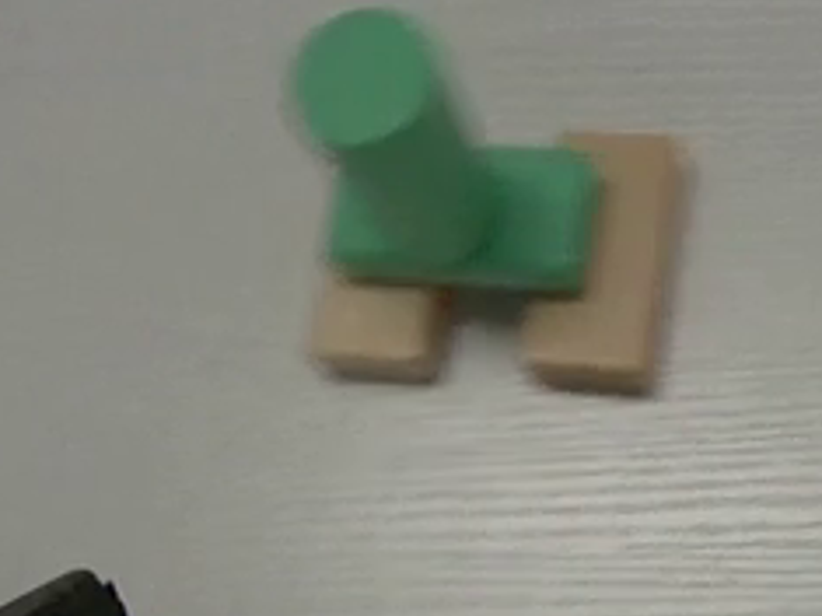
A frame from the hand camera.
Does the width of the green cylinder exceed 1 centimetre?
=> yes
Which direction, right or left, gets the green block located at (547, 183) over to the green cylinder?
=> left
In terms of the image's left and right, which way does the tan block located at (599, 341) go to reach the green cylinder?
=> left
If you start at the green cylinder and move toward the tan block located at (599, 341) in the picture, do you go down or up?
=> down
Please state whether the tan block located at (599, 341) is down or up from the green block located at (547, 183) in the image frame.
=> down
